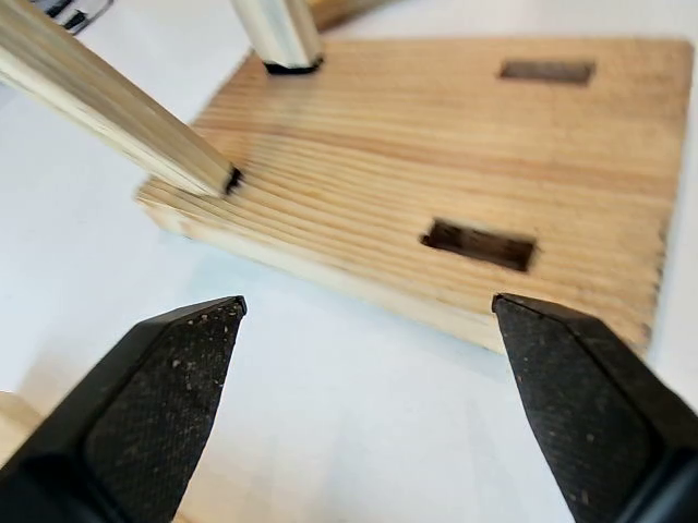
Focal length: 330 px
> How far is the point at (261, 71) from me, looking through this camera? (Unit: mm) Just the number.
234
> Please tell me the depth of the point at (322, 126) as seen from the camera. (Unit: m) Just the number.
0.193
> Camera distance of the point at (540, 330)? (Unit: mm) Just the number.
74
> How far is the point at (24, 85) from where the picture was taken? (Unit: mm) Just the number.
115
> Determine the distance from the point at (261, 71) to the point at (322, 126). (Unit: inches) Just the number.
3.4
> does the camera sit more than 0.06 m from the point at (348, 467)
yes
